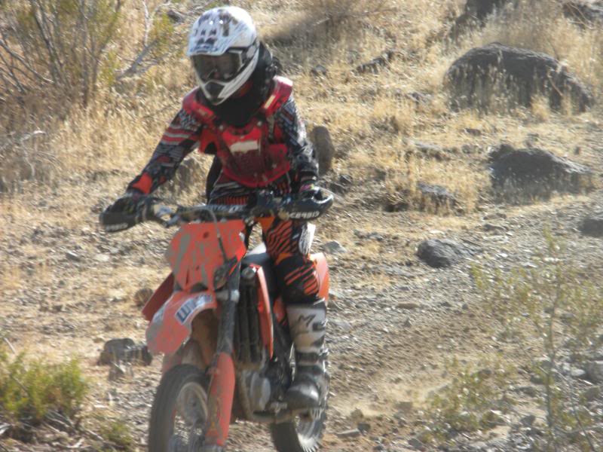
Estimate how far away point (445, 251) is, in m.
22.425
